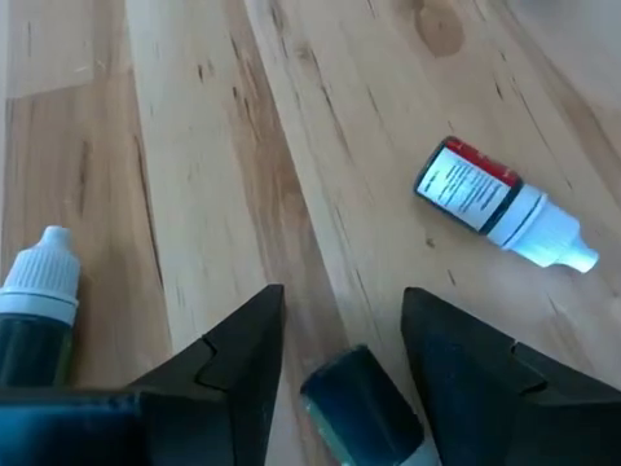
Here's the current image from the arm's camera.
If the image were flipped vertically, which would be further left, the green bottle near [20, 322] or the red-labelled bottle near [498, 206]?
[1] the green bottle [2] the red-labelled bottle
1
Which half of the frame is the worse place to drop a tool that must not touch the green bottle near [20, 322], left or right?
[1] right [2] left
2
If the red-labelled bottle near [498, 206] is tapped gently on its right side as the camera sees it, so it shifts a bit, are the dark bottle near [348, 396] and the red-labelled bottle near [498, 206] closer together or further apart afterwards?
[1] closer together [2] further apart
1
